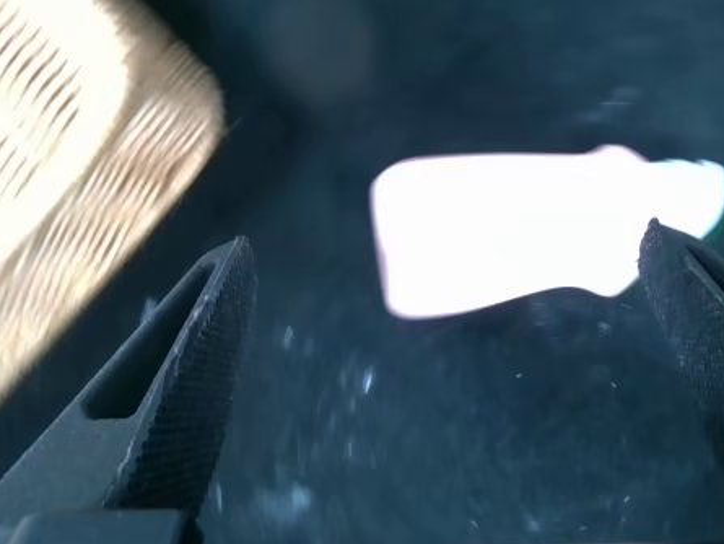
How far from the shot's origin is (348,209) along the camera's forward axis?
206 mm

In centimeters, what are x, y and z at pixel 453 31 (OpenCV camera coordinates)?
(3.5, -9.1, 19.6)

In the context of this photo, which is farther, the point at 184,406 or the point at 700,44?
the point at 700,44

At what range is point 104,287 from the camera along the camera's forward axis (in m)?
0.220

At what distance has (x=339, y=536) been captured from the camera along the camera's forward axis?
21.5 cm

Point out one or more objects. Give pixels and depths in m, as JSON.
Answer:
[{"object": "pink squeeze bottle", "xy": [529, 235], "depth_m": 0.172}]

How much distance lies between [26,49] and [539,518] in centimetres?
27.1

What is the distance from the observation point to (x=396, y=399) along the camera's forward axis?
209mm

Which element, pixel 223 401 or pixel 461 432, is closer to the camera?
pixel 223 401

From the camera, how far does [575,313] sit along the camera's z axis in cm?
19.8

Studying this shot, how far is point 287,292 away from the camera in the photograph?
21.1 centimetres

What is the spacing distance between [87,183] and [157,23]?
0.089 metres

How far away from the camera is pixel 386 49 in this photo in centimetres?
20.0

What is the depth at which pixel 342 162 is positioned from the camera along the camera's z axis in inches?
8.07

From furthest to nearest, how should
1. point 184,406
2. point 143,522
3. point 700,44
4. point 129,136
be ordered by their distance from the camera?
point 700,44 > point 129,136 > point 184,406 > point 143,522

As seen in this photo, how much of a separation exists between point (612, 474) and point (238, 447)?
5.90 inches

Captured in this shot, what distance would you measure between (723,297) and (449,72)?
0.452ft

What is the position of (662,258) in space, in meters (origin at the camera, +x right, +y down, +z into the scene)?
(0.066, -0.003, 0.110)
